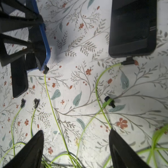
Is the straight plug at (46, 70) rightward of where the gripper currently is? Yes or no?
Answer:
no
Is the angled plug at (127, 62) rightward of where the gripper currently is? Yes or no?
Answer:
yes
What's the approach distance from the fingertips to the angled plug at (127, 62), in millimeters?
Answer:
Roughly 95 mm ahead of the tips.
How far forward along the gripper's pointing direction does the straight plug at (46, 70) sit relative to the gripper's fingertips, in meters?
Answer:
0.112 m along the approach axis.
